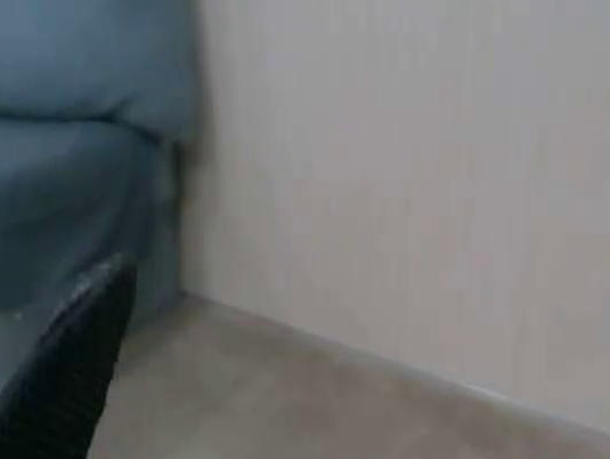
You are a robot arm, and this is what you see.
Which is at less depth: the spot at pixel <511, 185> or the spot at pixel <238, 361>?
spot at pixel <511, 185>
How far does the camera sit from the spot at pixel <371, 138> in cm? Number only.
89.4
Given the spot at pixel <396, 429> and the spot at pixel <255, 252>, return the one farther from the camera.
spot at pixel <255, 252>
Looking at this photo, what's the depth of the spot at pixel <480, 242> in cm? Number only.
84.8
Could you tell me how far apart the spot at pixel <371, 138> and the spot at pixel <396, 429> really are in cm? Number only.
34.3
